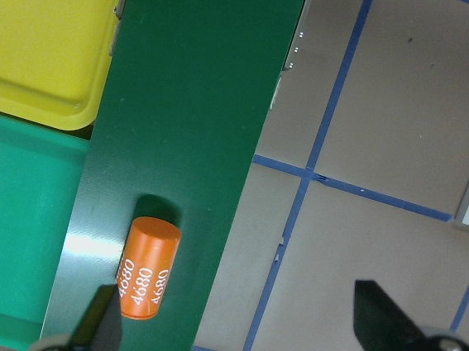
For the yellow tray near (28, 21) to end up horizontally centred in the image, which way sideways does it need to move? Right.
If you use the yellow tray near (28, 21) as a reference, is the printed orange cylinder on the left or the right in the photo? Right.
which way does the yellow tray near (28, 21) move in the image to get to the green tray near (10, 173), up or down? Down.
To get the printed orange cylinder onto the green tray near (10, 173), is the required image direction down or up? Up.
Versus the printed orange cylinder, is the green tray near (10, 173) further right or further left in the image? Left.
